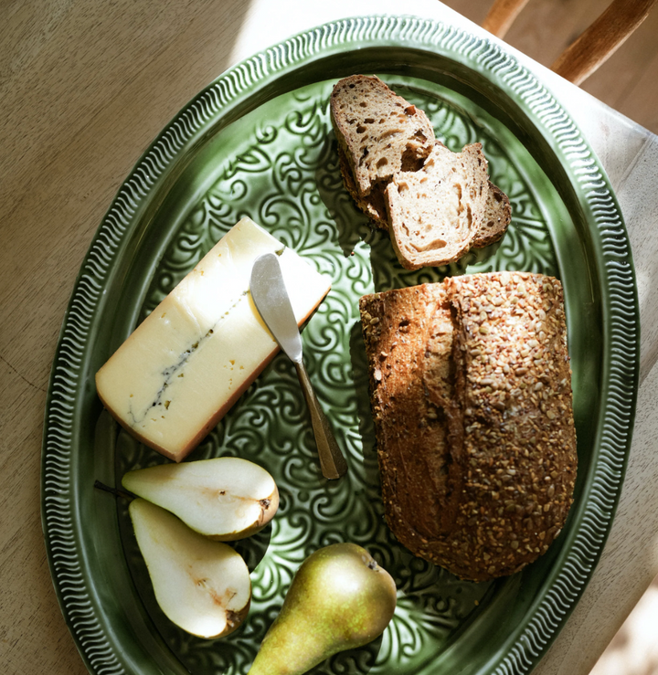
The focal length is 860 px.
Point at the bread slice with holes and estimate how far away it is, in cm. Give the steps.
Position in the image: (438, 206)
Edges: (403, 266), (475, 143)
Apparent size = sqrt((475 - 403)^2 + (266 - 143)^2) = 143 px
Real size: about 8.9 cm
Distance = focal length * real size / apparent size = 860 * 8.9 / 143 = 53.5 cm
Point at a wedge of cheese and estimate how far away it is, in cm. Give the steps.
Position in the image: (202, 344)
Edges: (129, 430), (284, 247)
Apparent size = sqrt((284 - 129)^2 + (430 - 247)^2) = 240 px
Real size: about 14.8 cm
Distance = focal length * real size / apparent size = 860 * 14.8 / 240 = 53.0 cm
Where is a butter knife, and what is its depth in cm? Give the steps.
Position in the image: (292, 348)
Edges: (260, 257), (338, 476)
Apparent size = sqrt((338 - 260)^2 + (476 - 257)^2) = 232 px
Real size: about 14.4 cm
Distance = focal length * real size / apparent size = 860 * 14.4 / 232 = 53.4 cm
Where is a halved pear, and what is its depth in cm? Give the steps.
Position in the image: (211, 495)
Edges: (122, 480), (277, 506)
Apparent size = sqrt((277 - 122)^2 + (506 - 480)^2) = 157 px
Real size: about 9.4 cm
Distance = focal length * real size / apparent size = 860 * 9.4 / 157 = 51.5 cm
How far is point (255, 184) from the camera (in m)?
0.562
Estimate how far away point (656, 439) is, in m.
0.538
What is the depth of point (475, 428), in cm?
48.2
